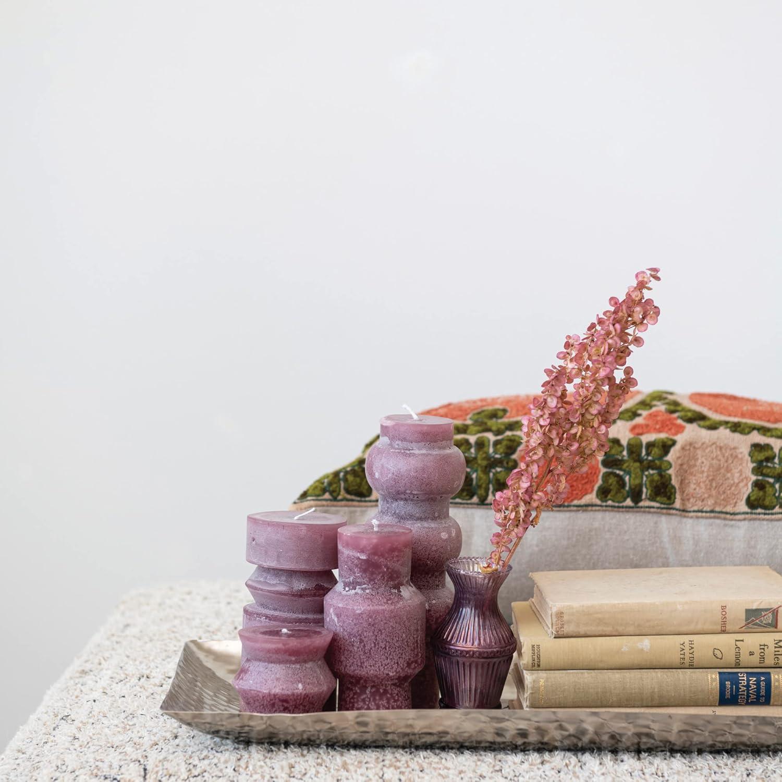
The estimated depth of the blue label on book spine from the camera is 91.0 centimetres.
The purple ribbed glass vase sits 92.0 centimetres from the camera.
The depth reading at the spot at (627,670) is 91.9 centimetres.
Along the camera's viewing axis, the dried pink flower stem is 91.2 centimetres out.
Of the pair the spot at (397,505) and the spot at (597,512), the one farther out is the spot at (597,512).
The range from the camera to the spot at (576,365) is 90.8 centimetres.
